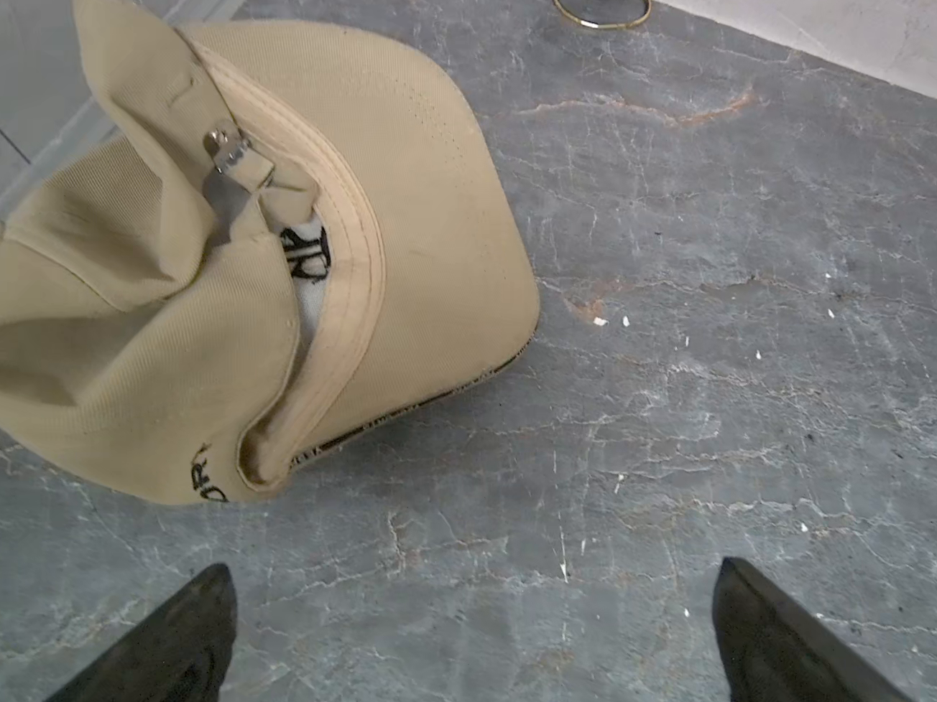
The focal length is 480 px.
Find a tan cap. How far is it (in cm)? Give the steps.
Pixel: (126, 335)
Opposite edges: (40, 188), (513, 358)
Apparent size = sqrt((513 - 40)^2 + (358 - 188)^2) = 503 px
Real size: about 19.7 cm
Depth = focal length * real size / apparent size = 480 * 19.7 / 503 = 18.8 cm
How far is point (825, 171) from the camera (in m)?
0.321
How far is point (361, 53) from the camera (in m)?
0.229
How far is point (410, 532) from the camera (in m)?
0.199
